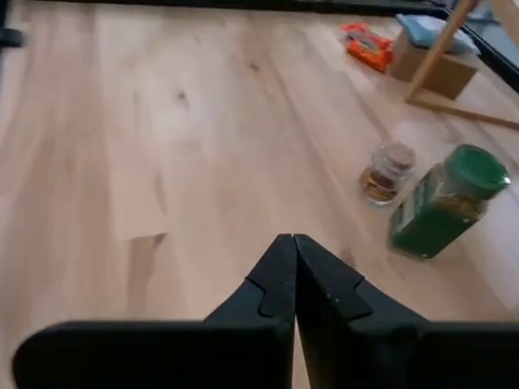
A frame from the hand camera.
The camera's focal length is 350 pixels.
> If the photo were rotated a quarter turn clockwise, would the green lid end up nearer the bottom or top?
bottom
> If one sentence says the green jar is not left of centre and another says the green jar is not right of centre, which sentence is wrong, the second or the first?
the second
